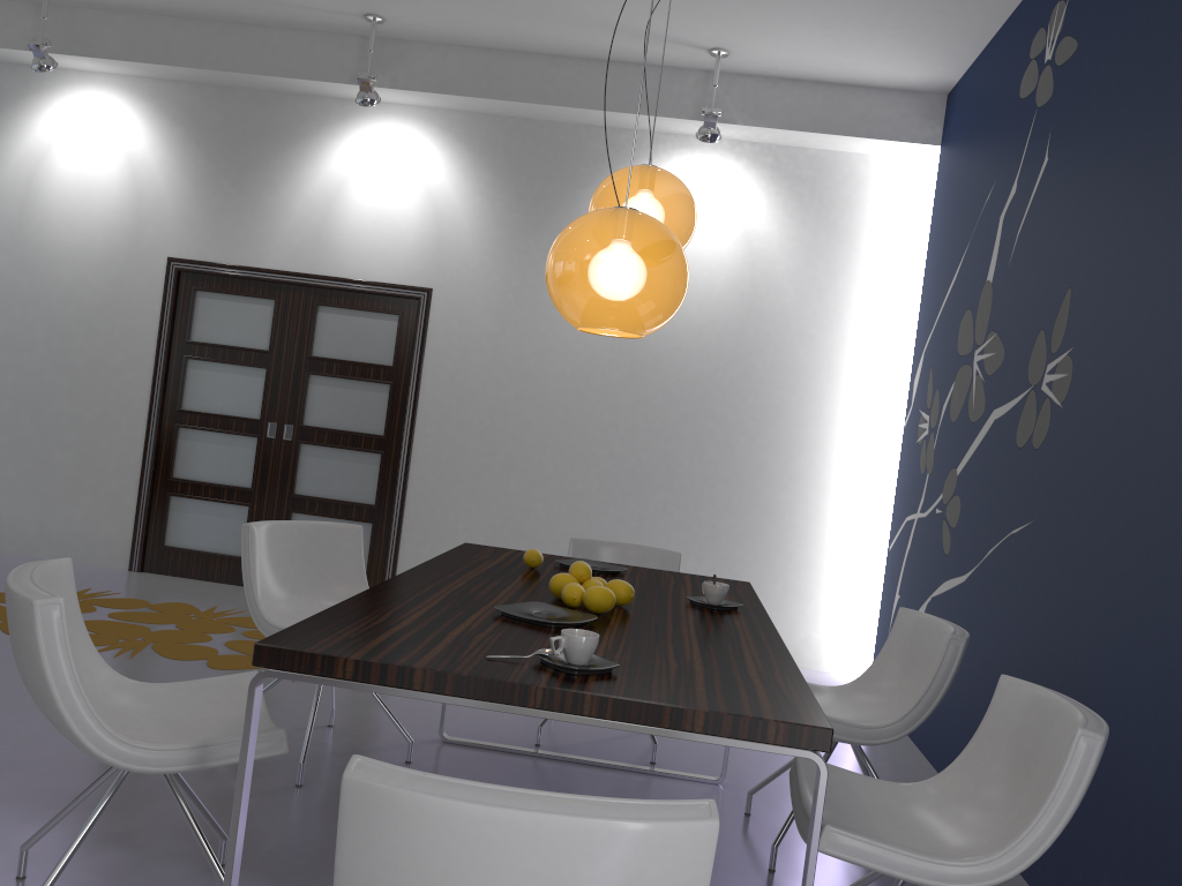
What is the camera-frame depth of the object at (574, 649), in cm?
214.1
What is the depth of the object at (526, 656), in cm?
213.8
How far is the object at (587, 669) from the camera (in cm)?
215.0
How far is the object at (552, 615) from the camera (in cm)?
265.3
